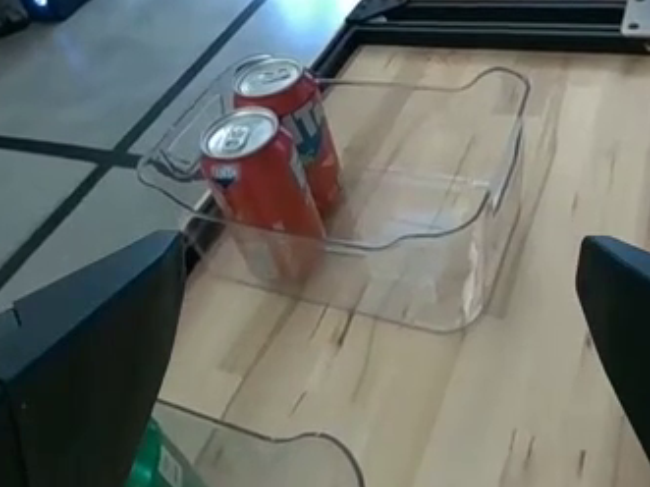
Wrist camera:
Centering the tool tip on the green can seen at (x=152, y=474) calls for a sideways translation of 8.6 cm to the left.
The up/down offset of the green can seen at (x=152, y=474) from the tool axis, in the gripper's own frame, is 16.7 cm down.
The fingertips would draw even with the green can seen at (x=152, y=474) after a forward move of 11.2 cm.
